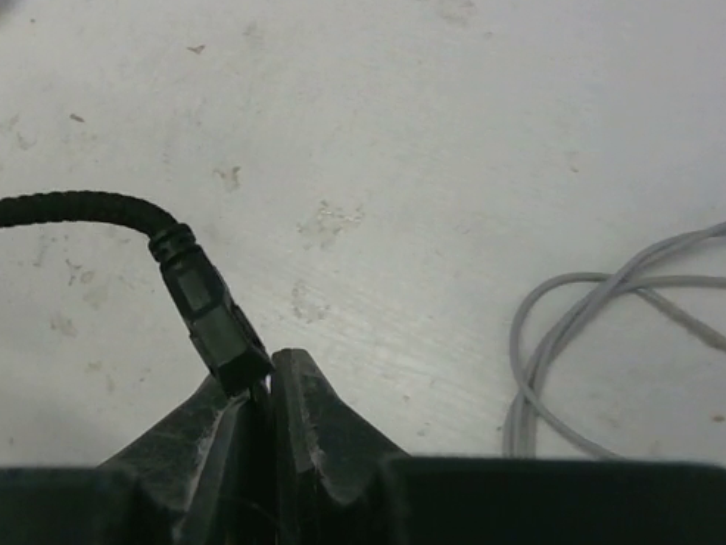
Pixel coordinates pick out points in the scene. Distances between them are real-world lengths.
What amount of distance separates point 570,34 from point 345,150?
5.31 inches

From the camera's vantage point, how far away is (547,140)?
34.7 centimetres

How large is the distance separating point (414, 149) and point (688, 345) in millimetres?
163

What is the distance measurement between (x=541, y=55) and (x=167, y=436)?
0.331 m

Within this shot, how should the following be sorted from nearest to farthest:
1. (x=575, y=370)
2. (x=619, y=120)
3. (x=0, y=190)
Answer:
(x=575, y=370)
(x=619, y=120)
(x=0, y=190)

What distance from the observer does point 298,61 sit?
0.386m

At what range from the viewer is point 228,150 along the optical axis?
0.378m

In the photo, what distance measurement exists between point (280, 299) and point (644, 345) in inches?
7.02

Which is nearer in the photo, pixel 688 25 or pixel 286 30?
pixel 688 25

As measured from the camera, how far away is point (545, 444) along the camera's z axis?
307 mm

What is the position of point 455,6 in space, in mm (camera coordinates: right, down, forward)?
(52, -153, 378)

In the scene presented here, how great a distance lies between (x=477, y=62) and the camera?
1.201 feet

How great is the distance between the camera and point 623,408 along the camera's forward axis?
1.005ft

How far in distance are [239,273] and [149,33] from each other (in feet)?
0.605

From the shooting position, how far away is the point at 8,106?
16.43 inches

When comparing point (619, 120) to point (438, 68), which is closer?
point (619, 120)

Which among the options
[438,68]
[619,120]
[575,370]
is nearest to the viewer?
[575,370]

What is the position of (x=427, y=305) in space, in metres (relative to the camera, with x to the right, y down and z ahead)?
(0.032, 0.017, 0.333)

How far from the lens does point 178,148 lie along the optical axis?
38.5 centimetres

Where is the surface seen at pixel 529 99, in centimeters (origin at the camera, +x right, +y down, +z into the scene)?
(8.7, -9.2, 35.5)

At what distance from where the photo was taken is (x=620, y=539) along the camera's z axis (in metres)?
0.034

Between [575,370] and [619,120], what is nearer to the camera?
[575,370]

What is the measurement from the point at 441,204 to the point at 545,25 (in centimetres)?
11.6
